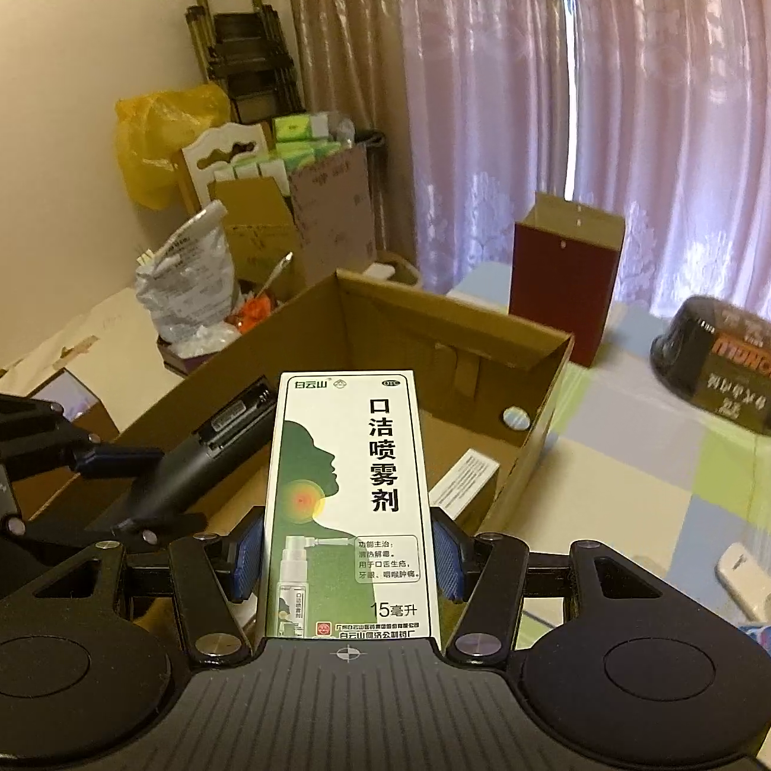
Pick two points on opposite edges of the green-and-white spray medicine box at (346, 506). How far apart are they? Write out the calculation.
Real span ~ 4.9 cm
Edge pixels: (266, 506), (429, 506)
Span in pixels = 429 - 266 = 163 px
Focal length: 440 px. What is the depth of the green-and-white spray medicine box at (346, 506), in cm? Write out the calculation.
Distance = focal length * real span / span in pixels = 440 * 4.9 / 163 = 13.2 cm
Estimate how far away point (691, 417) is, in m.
0.37
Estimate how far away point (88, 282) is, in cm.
129.1
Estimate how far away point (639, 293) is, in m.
1.21
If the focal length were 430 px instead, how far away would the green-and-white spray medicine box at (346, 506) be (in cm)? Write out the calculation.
Distance = focal length * real span / span in pixels = 430 * 4.9 / 163 = 12.9 cm
